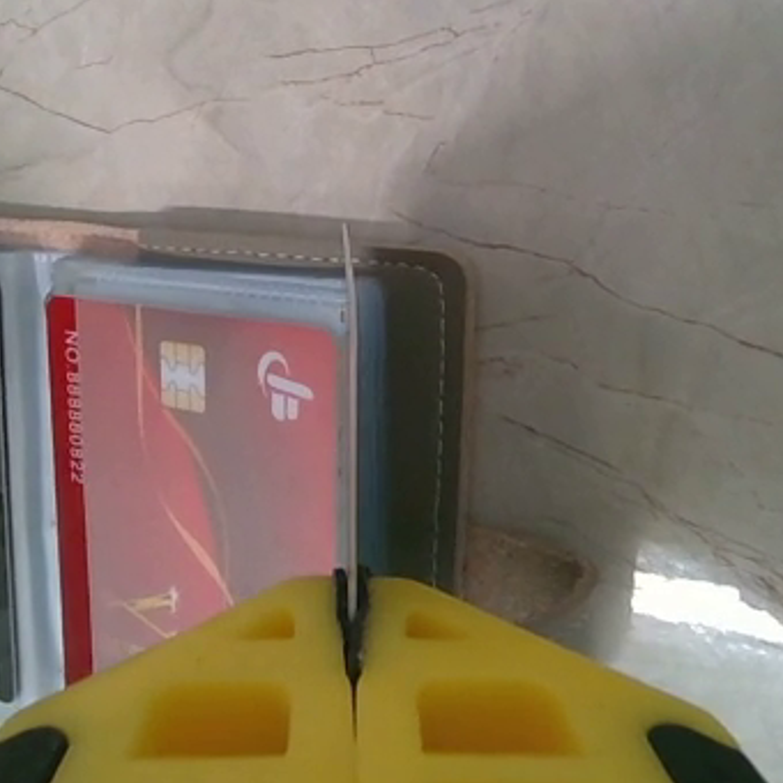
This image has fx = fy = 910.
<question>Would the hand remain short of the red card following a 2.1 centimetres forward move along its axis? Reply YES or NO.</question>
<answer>YES.</answer>
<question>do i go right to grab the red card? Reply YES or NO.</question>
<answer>NO.</answer>
